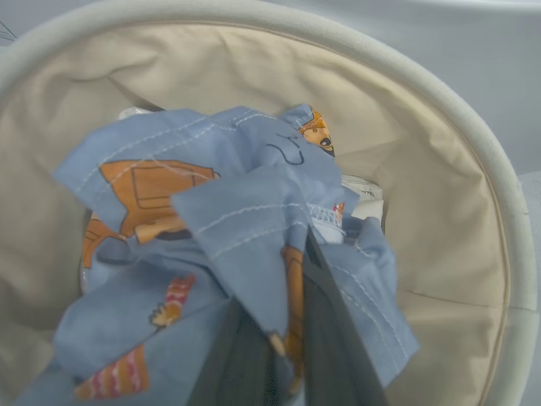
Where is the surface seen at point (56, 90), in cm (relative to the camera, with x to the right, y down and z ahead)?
(-13.0, -6.8, 17.5)

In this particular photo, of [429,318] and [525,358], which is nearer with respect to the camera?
[525,358]

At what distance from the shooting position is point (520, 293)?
0.139m

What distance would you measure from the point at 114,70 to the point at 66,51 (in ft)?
0.082

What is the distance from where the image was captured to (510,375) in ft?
0.432

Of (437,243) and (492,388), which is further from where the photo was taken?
(437,243)

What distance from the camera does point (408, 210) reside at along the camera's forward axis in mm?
205

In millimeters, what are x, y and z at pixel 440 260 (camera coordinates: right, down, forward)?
(116, 40, 178)

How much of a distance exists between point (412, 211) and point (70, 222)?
242 millimetres

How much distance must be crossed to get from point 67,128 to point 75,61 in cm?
4.7

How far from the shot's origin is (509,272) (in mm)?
144

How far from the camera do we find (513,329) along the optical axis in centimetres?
13.8

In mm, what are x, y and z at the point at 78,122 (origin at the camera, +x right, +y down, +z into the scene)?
(-129, -54, 196)

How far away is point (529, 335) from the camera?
132 mm

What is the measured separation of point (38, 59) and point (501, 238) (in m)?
0.279

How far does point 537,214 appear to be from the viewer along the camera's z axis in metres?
0.449

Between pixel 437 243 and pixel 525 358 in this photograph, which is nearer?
pixel 525 358

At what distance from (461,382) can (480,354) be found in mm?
19

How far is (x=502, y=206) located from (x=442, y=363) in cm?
10.0

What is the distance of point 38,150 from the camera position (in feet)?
0.604

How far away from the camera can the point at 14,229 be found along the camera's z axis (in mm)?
175
